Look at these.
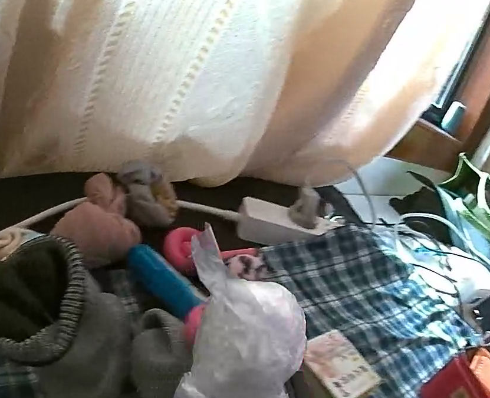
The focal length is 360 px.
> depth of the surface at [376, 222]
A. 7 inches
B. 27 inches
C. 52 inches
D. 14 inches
B
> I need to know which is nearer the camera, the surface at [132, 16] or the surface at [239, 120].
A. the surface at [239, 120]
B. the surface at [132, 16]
B
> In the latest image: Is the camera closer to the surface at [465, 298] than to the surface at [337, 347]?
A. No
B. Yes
A
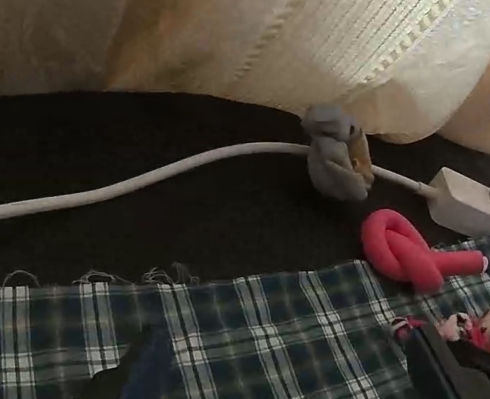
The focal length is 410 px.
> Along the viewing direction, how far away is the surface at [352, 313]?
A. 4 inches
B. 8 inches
B
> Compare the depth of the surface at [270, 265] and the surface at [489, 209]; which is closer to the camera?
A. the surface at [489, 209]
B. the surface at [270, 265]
B
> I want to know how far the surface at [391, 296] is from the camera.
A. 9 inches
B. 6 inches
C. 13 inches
A
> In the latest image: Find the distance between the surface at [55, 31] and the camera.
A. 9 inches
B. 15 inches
A
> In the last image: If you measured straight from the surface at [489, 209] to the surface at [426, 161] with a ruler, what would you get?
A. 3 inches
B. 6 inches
A
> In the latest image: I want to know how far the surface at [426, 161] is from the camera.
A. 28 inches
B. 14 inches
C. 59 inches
B
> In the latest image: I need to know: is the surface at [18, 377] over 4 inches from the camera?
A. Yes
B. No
A
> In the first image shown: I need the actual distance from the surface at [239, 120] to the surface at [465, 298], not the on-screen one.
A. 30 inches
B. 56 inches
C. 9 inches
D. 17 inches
D
